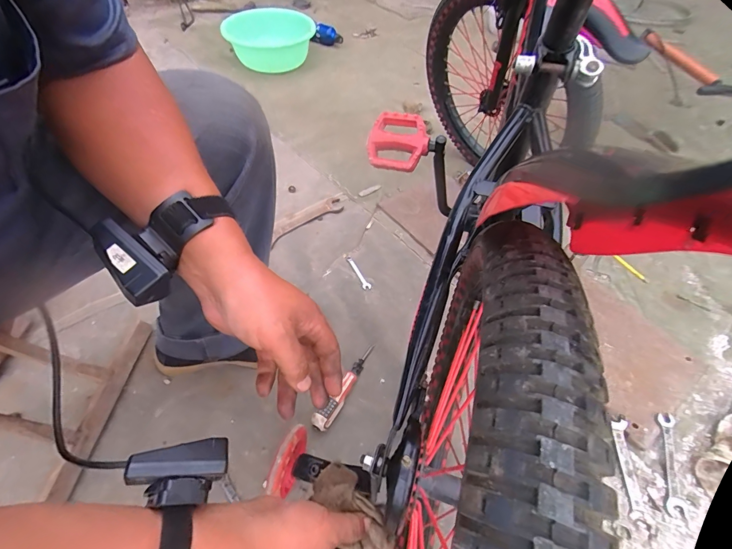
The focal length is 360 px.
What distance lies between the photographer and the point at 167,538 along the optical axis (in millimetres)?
243

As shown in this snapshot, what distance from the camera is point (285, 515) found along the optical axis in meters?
0.304

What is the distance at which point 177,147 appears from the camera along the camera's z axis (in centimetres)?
29.6

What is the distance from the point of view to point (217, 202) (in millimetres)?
308

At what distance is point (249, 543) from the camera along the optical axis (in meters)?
0.266

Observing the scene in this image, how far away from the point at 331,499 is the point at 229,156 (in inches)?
14.92

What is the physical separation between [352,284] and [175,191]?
529mm

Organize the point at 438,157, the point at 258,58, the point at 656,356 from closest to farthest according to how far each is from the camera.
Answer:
1. the point at 438,157
2. the point at 656,356
3. the point at 258,58

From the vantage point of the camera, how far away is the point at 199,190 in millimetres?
299

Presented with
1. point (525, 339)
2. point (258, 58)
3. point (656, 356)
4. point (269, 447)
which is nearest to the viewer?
point (525, 339)

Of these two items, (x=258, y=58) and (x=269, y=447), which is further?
(x=258, y=58)

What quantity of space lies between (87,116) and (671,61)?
1.846 metres

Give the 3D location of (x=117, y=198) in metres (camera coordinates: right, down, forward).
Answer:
(-0.208, -0.064, 0.298)

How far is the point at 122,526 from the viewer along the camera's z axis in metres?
0.231

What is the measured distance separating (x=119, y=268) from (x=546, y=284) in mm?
293

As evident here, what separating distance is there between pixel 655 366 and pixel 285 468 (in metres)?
0.686

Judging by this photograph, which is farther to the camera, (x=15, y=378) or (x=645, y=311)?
(x=645, y=311)

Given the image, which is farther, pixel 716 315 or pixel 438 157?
pixel 716 315

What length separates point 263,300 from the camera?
284 millimetres

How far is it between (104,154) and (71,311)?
1.993ft

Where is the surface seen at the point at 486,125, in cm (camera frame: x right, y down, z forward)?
(39.6, -49.2, 117.3)

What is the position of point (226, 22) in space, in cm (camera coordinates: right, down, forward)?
(-53.4, -96.7, 136.7)

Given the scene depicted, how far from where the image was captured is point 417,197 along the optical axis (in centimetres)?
97.8
